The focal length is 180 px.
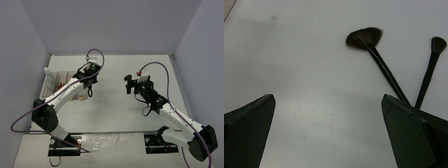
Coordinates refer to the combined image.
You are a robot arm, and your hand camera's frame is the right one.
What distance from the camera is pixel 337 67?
354 mm

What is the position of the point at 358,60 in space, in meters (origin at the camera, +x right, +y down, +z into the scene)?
(0.045, -0.048, 0.356)

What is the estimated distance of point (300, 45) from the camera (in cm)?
37.3

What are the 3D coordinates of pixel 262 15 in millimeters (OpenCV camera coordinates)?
(-174, -161, 404)

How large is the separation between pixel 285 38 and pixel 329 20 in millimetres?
105

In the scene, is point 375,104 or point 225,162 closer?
point 225,162

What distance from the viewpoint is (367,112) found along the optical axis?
324 millimetres

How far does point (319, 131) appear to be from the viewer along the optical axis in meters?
0.319

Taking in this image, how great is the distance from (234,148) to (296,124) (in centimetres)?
24.0

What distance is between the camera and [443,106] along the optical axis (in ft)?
1.052

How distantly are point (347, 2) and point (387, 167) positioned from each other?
33.8 centimetres

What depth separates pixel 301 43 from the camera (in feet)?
1.227

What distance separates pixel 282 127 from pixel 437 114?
27.1 cm

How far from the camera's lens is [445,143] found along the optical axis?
0.225 feet

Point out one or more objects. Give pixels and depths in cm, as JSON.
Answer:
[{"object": "small black brush", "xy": [431, 66], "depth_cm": 33.8}, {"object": "black fan brush", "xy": [374, 51], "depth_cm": 34.8}]

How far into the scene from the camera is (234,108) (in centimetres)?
33.9

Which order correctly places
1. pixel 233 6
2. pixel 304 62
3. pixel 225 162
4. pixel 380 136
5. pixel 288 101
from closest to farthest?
pixel 225 162 < pixel 380 136 < pixel 288 101 < pixel 304 62 < pixel 233 6

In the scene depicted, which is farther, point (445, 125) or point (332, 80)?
point (332, 80)
